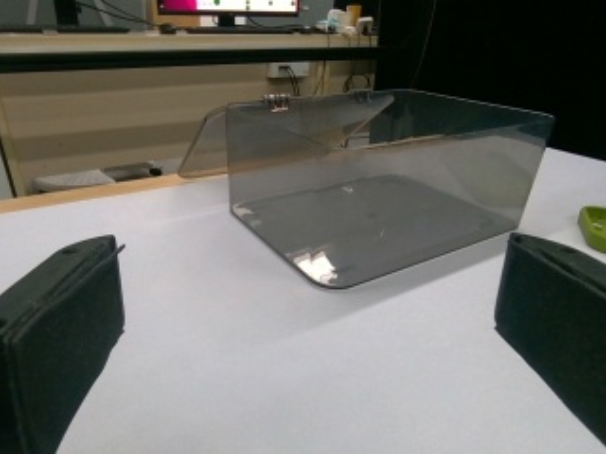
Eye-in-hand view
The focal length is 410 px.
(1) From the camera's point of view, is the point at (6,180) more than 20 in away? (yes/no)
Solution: yes
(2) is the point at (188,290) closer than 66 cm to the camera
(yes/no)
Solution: yes
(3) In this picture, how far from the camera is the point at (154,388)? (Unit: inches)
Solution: 7.7 in.
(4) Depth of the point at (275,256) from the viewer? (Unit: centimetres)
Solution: I'd estimate 31.7 cm.
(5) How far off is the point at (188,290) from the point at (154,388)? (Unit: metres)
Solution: I'd say 0.083 m.
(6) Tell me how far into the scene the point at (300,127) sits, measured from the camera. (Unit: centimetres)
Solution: Depth: 40.7 cm.
